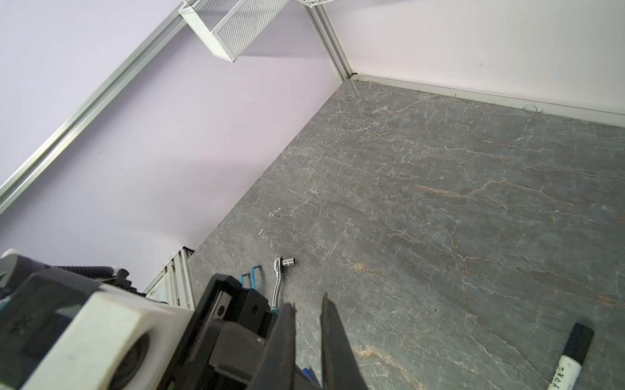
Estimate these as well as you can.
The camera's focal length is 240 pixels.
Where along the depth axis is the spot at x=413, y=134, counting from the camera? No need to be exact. 0.49 m or so.
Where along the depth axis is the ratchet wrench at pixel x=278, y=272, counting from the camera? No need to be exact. 0.47 m or so.
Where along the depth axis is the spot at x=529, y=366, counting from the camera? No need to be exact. 0.27 m or so.
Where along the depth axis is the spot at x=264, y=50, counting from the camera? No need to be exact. 0.61 m or so.
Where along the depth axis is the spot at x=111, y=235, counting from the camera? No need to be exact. 0.61 m or so.
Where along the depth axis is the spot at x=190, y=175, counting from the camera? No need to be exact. 0.64 m or so.
